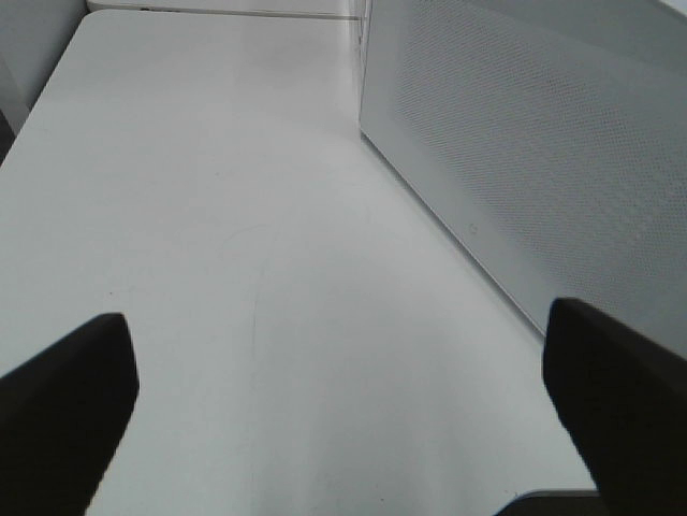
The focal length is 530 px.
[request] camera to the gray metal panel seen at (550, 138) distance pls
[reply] It's roughly 33 centimeters from the lens.
